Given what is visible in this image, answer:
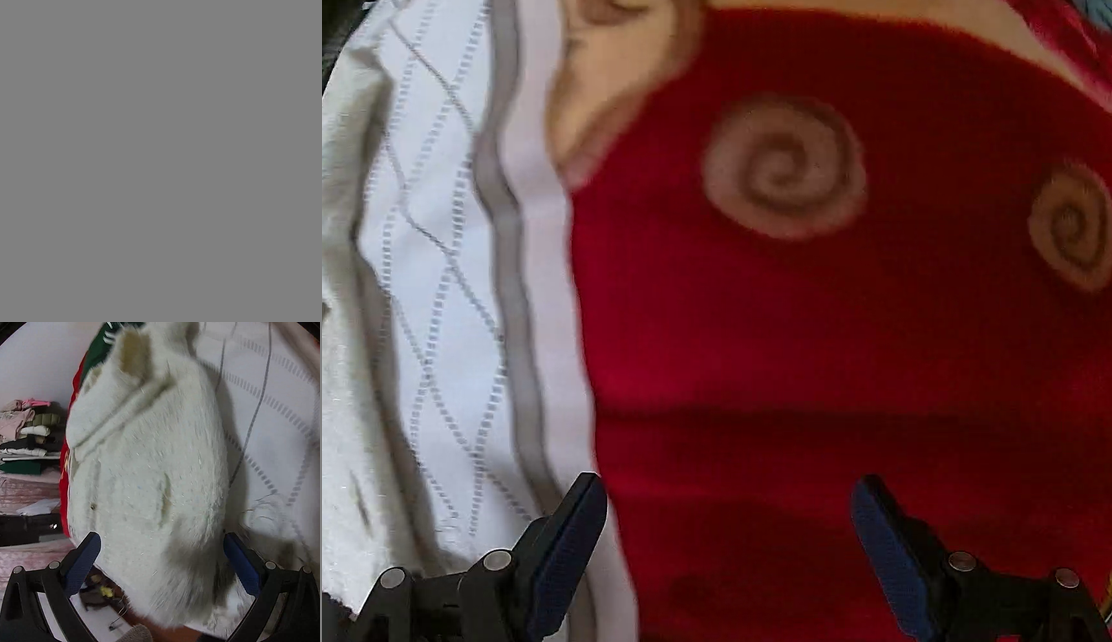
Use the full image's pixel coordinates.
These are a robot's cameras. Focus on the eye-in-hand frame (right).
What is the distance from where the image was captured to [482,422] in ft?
0.493

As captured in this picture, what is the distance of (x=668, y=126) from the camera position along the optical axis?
127mm

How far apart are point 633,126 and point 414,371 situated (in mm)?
153

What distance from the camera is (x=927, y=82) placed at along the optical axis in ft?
0.364

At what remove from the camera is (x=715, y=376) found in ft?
0.435

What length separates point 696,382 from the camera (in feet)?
0.439

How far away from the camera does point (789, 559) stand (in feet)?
0.437

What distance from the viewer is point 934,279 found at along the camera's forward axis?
0.387 ft

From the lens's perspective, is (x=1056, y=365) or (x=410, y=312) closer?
(x=1056, y=365)

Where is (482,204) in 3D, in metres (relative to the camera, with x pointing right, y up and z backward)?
(-0.096, 0.052, -0.140)

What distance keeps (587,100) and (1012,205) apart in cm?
15.8

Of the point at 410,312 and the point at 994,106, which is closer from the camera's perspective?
the point at 994,106

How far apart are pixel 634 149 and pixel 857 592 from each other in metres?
0.191

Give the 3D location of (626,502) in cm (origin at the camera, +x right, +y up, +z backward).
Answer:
(-3.6, -7.0, -14.2)

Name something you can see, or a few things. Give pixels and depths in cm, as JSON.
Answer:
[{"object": "quilted cover", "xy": [441, 272], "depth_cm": 14.7}, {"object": "red blanket", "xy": [860, 357], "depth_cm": 12.3}]

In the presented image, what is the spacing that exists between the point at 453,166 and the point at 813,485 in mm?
201

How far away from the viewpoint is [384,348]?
15.8 cm
